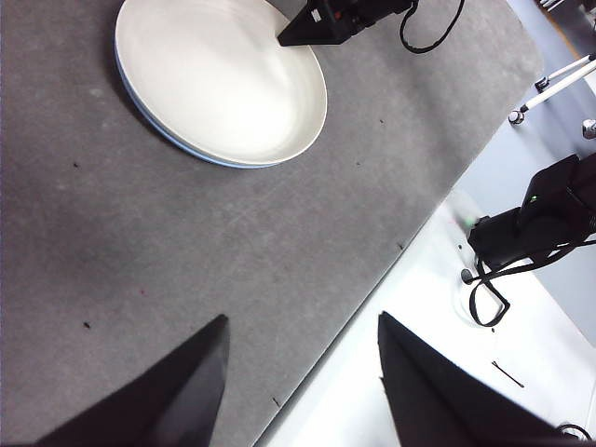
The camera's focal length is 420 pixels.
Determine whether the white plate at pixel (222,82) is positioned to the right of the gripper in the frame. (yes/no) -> No
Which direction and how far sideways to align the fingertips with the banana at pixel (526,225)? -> I can't find the banana in this picture.
